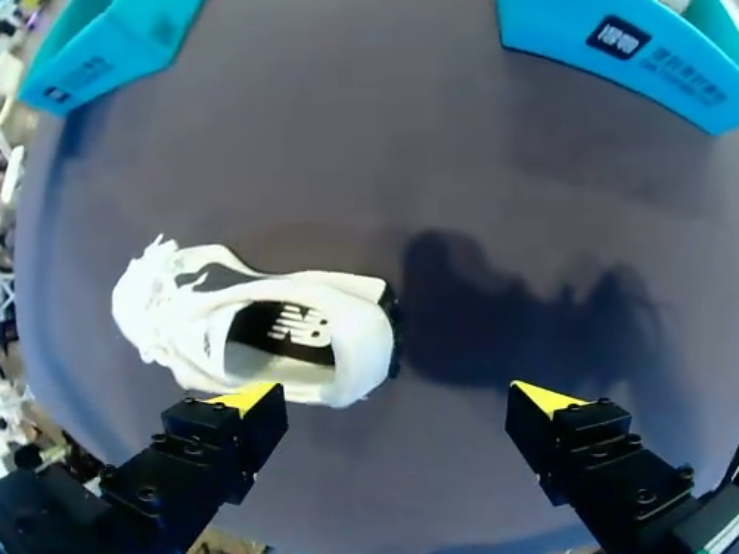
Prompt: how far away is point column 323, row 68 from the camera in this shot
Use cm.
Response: Maybe 25.4 cm.

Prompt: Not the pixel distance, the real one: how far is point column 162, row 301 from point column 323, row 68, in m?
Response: 0.254 m

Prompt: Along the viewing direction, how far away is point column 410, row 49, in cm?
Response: 24.4 cm from the camera.

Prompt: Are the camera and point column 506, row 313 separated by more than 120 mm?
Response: Yes.

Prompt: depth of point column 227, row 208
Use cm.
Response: Depth: 27.2 cm.

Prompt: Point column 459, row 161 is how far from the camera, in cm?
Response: 24.6 cm from the camera.

